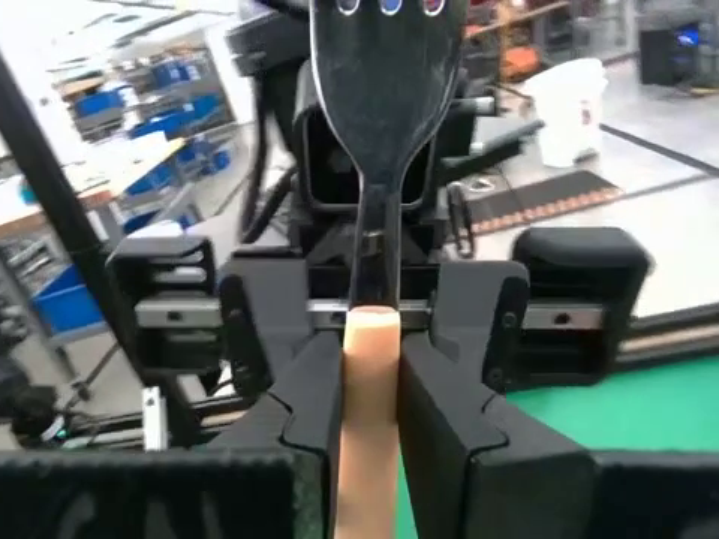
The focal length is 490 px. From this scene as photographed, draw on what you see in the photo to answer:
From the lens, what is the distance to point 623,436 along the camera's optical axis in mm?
493

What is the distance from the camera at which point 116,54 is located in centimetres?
480.0

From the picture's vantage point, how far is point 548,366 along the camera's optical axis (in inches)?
7.67

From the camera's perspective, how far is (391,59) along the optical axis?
0.099 metres

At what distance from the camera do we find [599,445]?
49.1 centimetres

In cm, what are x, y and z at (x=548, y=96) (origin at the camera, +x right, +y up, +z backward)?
(128.5, 118.1, -341.2)

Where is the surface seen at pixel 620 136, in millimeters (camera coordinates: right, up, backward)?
(1958, 998, -3798)

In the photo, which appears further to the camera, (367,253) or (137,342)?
(137,342)

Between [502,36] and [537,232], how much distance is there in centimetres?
584.9

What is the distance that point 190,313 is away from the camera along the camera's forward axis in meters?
0.175

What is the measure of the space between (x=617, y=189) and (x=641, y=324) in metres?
2.731

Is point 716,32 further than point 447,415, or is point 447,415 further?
point 716,32

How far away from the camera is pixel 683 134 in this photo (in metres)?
3.482

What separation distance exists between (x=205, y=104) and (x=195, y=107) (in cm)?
12.1

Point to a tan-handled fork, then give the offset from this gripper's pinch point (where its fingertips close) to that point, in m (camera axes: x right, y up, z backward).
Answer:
(367, 412), offset (0.000, -0.009, 0.013)

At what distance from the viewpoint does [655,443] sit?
477 mm

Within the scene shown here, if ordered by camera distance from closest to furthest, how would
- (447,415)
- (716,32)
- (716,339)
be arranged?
(447,415), (716,339), (716,32)

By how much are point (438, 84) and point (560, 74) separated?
3824 mm
